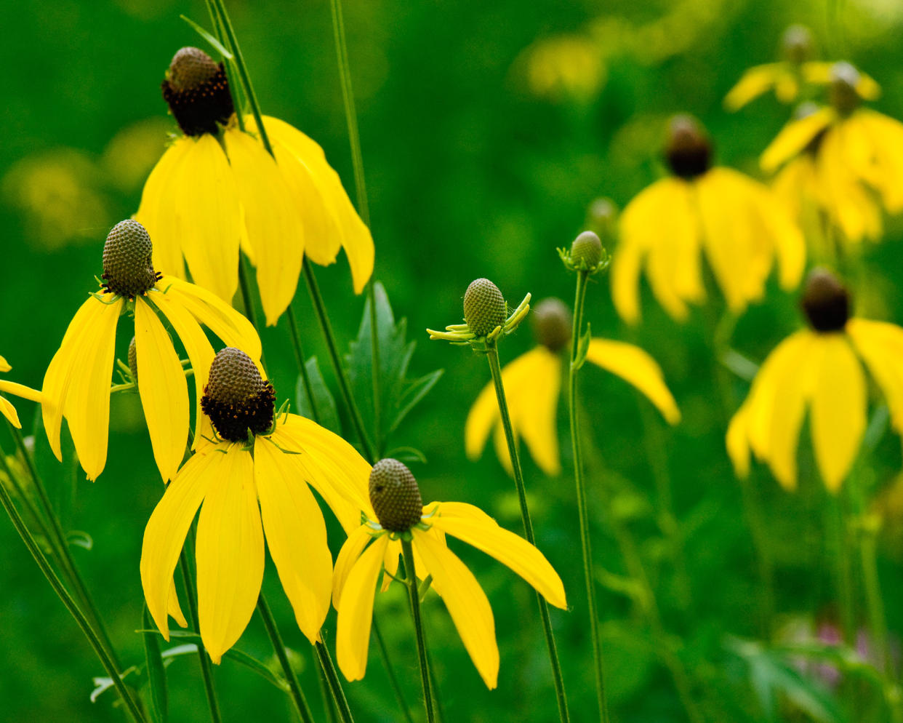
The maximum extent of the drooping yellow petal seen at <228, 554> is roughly 40 mm.
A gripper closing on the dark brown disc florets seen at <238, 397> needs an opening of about 14 mm.
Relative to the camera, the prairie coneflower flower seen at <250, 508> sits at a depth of 297 mm.
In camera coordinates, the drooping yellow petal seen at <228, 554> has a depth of 291 mm.
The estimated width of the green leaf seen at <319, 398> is 9 mm.
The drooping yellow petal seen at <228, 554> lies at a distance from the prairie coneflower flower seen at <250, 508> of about 11 mm.
